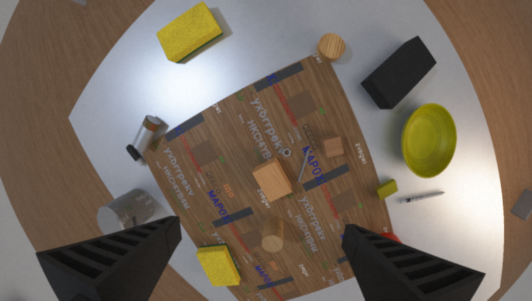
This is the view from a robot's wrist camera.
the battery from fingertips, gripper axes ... 21 cm left, 4 cm up, 24 cm forward
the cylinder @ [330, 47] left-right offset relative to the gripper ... 10 cm right
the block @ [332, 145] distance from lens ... 32 cm
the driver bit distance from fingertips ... 25 cm
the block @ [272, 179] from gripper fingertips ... 22 cm
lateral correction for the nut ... 3 cm right
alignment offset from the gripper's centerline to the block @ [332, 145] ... 10 cm right, 2 cm up
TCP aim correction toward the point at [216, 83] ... 8 cm left, 12 cm up
